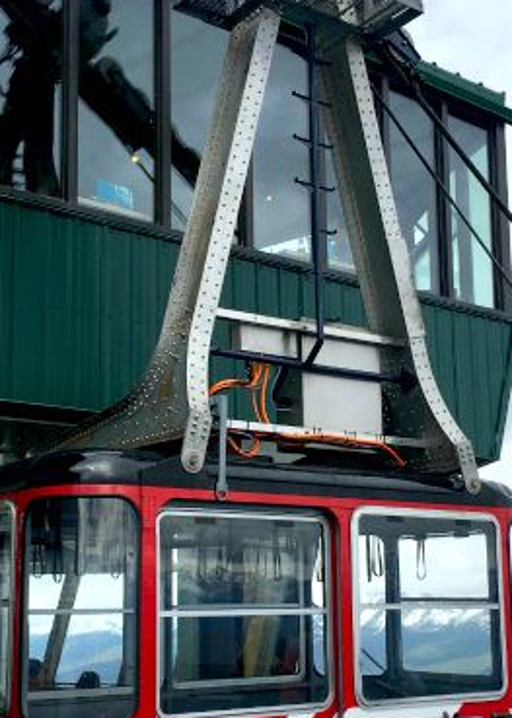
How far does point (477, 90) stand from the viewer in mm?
13807

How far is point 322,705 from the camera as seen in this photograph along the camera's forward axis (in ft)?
18.8

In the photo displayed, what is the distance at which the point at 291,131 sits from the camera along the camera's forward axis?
12.2 m

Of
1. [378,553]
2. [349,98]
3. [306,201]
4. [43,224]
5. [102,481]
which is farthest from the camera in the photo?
[306,201]

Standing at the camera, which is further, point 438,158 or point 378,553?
point 438,158

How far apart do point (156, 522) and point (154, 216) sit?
563 centimetres

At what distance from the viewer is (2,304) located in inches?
358

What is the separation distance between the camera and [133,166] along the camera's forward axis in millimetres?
10362

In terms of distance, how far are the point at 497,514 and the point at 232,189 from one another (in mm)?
2694

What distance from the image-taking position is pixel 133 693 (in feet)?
16.3

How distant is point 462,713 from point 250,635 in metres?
1.65

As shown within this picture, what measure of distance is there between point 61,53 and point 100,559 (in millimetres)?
6384

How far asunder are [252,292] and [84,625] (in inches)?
251

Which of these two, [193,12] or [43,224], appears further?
[43,224]

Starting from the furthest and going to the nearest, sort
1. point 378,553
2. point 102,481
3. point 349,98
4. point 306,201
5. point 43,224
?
1. point 306,201
2. point 43,224
3. point 349,98
4. point 378,553
5. point 102,481

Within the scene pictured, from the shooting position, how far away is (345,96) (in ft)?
24.6

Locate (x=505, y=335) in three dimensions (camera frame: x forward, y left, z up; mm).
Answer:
(13703, -3241, 288)

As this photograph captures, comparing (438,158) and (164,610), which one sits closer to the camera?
(164,610)

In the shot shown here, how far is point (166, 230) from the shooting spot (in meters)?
10.3

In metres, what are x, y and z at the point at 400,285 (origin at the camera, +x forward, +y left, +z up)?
(7.15, -0.98, 0.50)

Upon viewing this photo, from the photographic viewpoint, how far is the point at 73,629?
5.00m

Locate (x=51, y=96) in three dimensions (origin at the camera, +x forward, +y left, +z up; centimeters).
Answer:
(990, 195, 249)

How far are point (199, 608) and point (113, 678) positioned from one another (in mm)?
616
